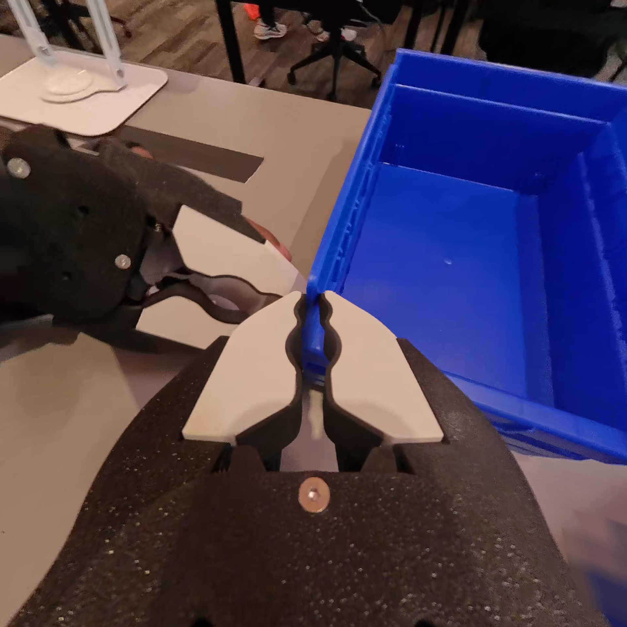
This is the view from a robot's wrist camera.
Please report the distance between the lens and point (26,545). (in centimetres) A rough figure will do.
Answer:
Approximately 16 cm.
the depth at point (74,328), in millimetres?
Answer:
Approximately 128 mm.
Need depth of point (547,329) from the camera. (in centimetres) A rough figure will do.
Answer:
Approximately 23 cm.
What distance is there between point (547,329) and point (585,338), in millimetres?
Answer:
Approximately 35 mm.
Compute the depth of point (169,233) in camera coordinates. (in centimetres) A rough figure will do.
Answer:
Approximately 13 cm.
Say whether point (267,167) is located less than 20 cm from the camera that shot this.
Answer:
Nope.
